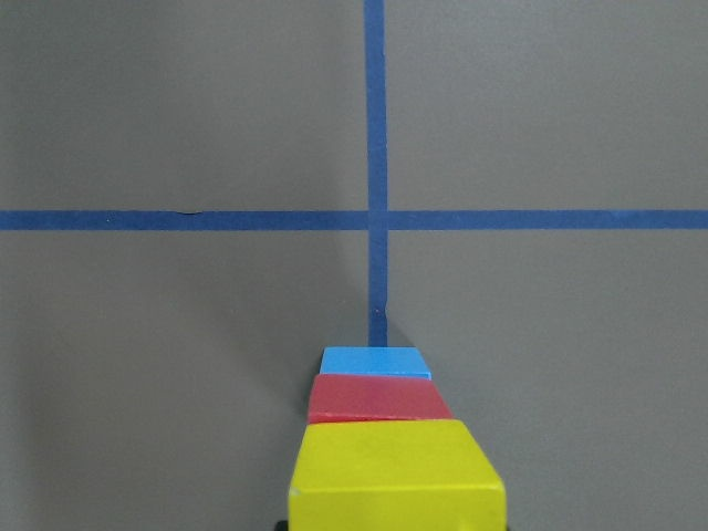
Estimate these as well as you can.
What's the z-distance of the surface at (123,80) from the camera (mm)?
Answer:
It's 256 millimetres away.
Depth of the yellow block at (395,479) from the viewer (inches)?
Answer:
Its depth is about 5.1 inches.
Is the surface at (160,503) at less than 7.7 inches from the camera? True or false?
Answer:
False.
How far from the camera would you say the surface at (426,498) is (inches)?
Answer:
The surface at (426,498) sits about 5.0 inches away.
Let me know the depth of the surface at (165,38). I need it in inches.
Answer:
Estimated at 10.0 inches.
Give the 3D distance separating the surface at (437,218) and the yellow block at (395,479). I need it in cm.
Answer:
Roughly 15.9 centimetres.
